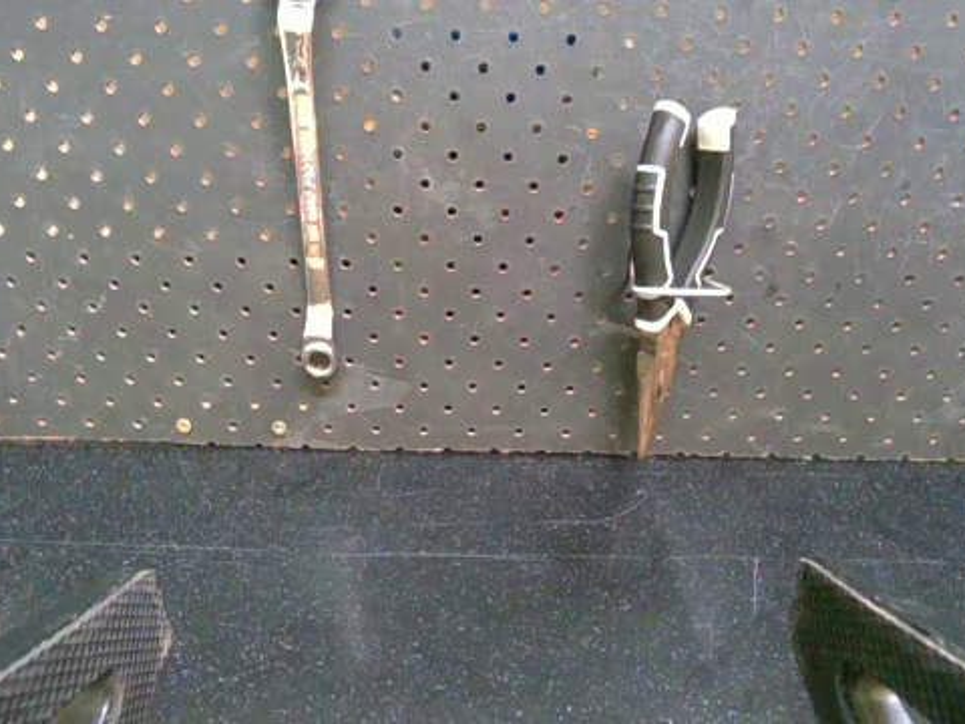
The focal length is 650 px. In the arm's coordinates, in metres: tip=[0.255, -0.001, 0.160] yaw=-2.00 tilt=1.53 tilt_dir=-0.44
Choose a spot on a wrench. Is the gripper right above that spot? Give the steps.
Wrench: pixel (310, 202)
Spot straight below the gripper: below the image
Gap right in the image: about -0.083 m
Gap up in the image: about 0.227 m
Image right, in the arm's axes = (cos(yaw), sin(yaw)) = (cos(-2.00), sin(-2.00)) = (-0.416, -0.909)
Image up, in the arm's axes = (-sin(yaw), cos(yaw)) = (0.909, -0.416)
Move = gap right * image right + gap up * image up = -0.083 * (-0.416, -0.909) + 0.227 * (0.909, -0.416) = (0.241, -0.019) m
New position = tip + move = (0.255, -0.001) + (0.241, -0.019) = (0.496, -0.020) m
Distance to move = sqrt(0.241^2 + (-0.019)^2) = 0.242 m
Lined up (within 0.02 m)? 0.242 >= 0.02, so no
